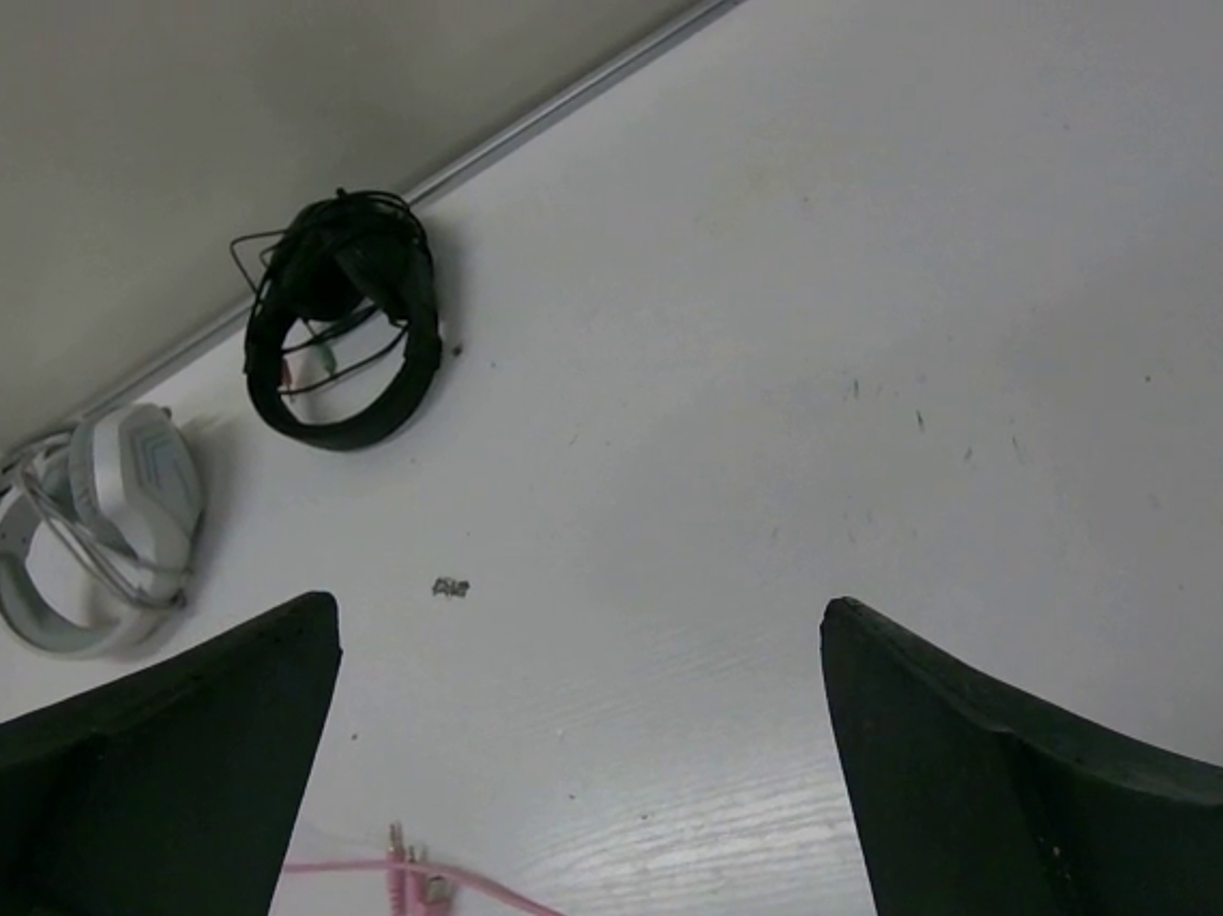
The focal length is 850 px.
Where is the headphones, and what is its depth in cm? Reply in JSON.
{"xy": [110, 481], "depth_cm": 58.6}
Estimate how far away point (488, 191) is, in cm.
61.5
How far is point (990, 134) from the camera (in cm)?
42.5
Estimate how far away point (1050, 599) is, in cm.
34.6
